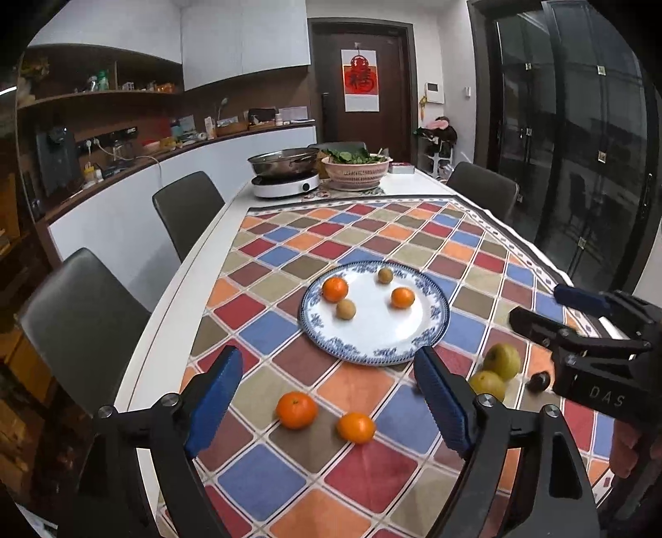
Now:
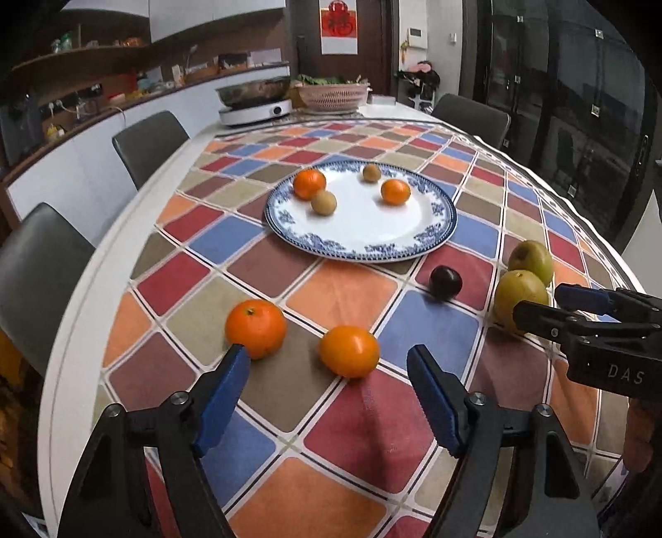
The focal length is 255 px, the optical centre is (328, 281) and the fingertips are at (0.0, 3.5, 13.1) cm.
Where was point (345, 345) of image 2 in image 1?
[353, 425]
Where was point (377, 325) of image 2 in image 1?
[376, 410]
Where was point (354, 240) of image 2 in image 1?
[367, 344]
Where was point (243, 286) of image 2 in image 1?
[285, 375]
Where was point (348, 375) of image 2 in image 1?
[355, 442]
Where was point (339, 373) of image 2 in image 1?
[349, 440]
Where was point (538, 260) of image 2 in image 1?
[505, 360]
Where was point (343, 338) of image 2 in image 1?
[352, 420]
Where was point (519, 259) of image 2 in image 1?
[490, 360]
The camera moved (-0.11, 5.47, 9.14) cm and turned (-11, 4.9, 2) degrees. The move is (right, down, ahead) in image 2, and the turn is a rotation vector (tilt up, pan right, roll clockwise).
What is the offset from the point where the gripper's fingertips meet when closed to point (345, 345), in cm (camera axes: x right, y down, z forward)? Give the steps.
In image 1: (353, 425)
Lens distortion: too large to triangulate
Depth by eye: about 14.2 cm
Right of the camera = (x - centre x) * depth / focal length = (345 - 328) * 14.2 / 255 = 0.9 cm
Down from the camera = (y - centre y) * depth / focal length = (345 - 281) * 14.2 / 255 = 3.6 cm
Offset = (right, down, depth) - fingertips = (0.9, 3.6, 14.2) - (0.0, 3.5, 13.1) = (0.9, 0.1, 1.1) cm
Would the fingertips close on that exact spot? maybe
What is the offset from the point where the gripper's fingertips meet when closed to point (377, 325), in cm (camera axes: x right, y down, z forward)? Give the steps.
In image 1: (376, 410)
Lens distortion: too large to triangulate
Depth by eye: about 18.0 cm
Right of the camera = (x - centre x) * depth / focal length = (377 - 328) * 18.0 / 255 = 3.5 cm
Down from the camera = (y - centre y) * depth / focal length = (325 - 281) * 18.0 / 255 = 3.1 cm
Offset = (right, down, depth) - fingertips = (3.5, 3.1, 18.0) - (0.0, 3.5, 13.1) = (3.5, -0.4, 4.9) cm
Would the fingertips close on that exact spot? no
